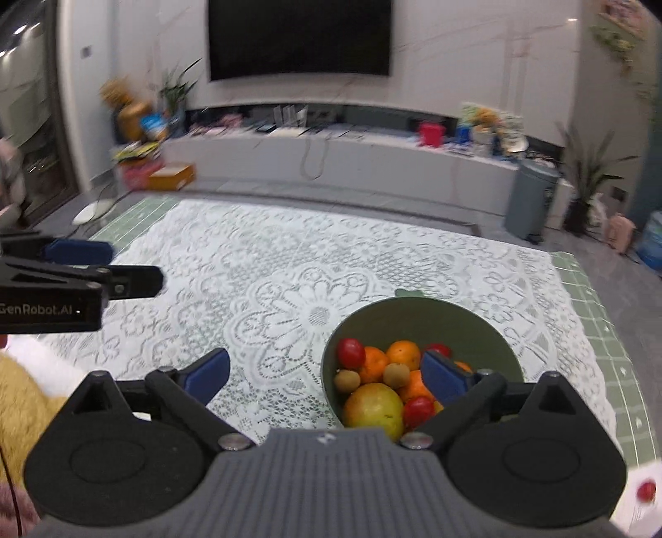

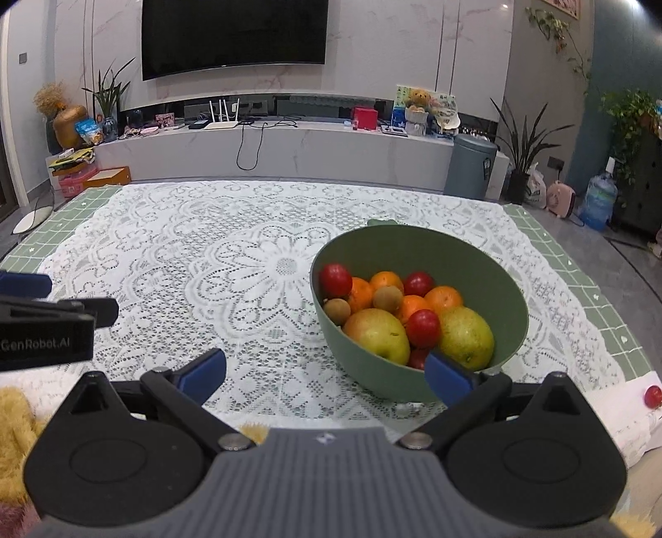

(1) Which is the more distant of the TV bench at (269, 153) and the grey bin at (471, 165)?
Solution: the TV bench
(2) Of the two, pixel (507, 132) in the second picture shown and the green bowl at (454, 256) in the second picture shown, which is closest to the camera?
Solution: the green bowl at (454, 256) in the second picture shown
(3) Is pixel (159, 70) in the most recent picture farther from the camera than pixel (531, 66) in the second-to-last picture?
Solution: yes
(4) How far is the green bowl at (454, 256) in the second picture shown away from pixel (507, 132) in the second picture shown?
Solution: 6.5 ft
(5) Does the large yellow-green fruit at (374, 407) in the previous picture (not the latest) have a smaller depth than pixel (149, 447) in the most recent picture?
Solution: no
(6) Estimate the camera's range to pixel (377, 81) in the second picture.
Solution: 5.3 ft
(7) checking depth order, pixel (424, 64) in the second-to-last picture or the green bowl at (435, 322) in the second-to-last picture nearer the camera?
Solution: the green bowl at (435, 322) in the second-to-last picture
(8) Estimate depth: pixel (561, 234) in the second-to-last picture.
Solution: 4.9 ft
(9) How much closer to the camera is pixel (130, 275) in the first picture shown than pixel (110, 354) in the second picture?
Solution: 0.4 ft
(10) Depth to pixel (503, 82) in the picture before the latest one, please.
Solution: 4.4 ft
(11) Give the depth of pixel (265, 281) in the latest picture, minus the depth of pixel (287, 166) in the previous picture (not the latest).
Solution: -4.7 ft
